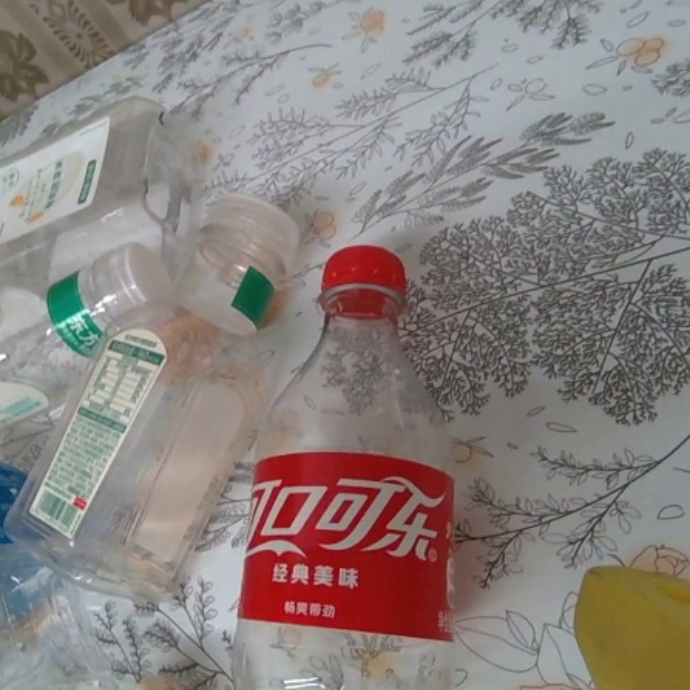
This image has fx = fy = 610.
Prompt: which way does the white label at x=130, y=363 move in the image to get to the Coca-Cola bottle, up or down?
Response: down

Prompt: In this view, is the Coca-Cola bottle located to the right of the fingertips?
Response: yes

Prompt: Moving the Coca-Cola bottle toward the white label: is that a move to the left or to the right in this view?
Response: left

